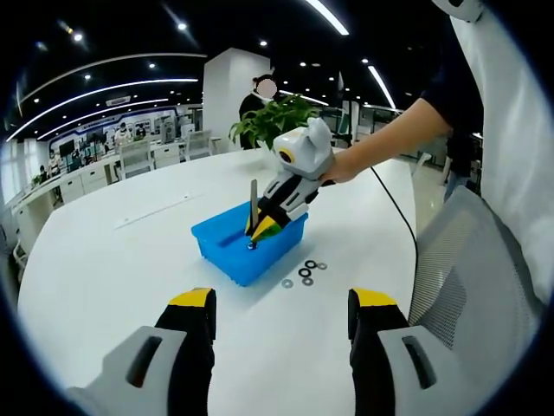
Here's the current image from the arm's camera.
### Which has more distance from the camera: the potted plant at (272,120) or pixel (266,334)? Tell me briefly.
Farther: the potted plant at (272,120)

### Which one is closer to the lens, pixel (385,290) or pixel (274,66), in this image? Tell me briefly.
Should be pixel (385,290).

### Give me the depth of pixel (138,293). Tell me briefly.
I'd say 184 mm.

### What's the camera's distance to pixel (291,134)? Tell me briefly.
The depth is 244 mm.

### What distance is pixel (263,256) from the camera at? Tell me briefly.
About 242 mm.

